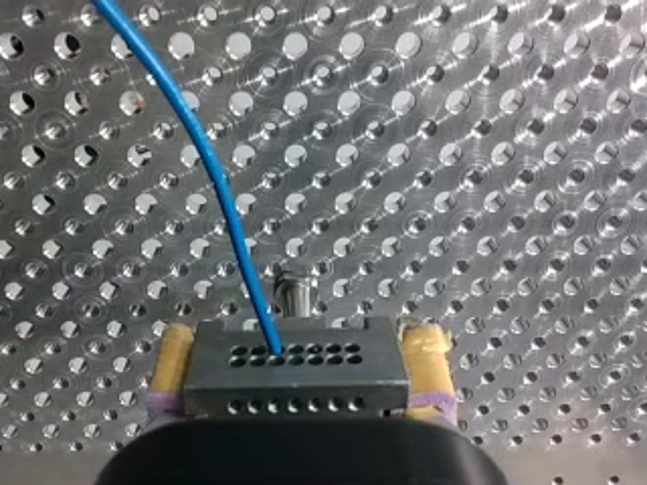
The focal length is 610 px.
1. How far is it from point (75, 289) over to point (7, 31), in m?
0.106 m
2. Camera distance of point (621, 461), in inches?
12.7 in
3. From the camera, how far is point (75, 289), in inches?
10.2 in
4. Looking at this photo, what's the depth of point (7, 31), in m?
0.210 m
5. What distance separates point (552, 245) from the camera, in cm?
26.3 cm
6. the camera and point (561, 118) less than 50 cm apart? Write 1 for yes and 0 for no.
1
